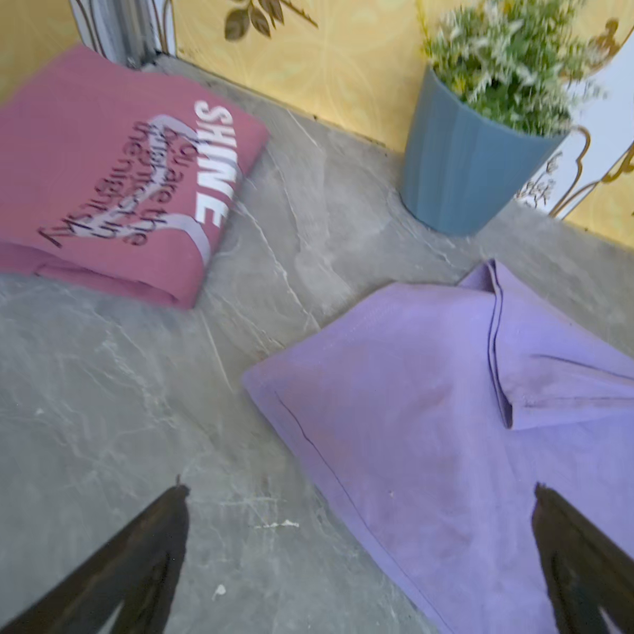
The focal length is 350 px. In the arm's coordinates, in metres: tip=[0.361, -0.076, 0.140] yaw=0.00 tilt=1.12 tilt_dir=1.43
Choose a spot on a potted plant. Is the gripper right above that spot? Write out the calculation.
Potted plant: pixel (501, 93)
Going straight down, the gripper lands at: (293, 548)
Offset right in the picture ≈ 0.125 m
Offset up in the picture ≈ 0.286 m
Picture right, in the arm's axes = (cos(yaw), sin(yaw)) = (cos(0.00), sin(0.00)) = (1.000, 0.000)
Picture up, in the arm's axes = (-sin(yaw), cos(yaw)) = (0.000, 1.000)
Move = offset right × picture right + offset up × picture up = 0.125 × (1.000, 0.000) + 0.286 × (0.000, 1.000) = (0.125, 0.286) m
Goal = tip + move = (0.361, -0.076) + (0.125, 0.286) = (0.486, 0.210) m
Length of the move = √(0.125² + 0.286²) = 0.312 m
Lined up (within 0.02 m)? 0.312 ≥ 0.02, so no
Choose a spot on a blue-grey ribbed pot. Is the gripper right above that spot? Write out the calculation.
Blue-grey ribbed pot: pixel (469, 161)
Going straight down, the gripper lands at: (293, 548)
Offset right in the picture ≈ 0.112 m
Offset up in the picture ≈ 0.252 m
Picture right, in the arm's axes = (cos(yaw), sin(yaw)) = (cos(0.00), sin(0.00)) = (1.000, 0.000)
Picture up, in the arm's axes = (-sin(yaw), cos(yaw)) = (0.000, 1.000)
Move = offset right × picture right + offset up × picture up = 0.112 × (1.000, 0.000) + 0.252 × (0.000, 1.000) = (0.112, 0.252) m
Goal = tip + move = (0.361, -0.076) + (0.112, 0.252) = (0.473, 0.176) m
Length of the move = √(0.112² + 0.252²) = 0.276 m
Lined up (within 0.02 m)? 0.276 ≥ 0.02, so no
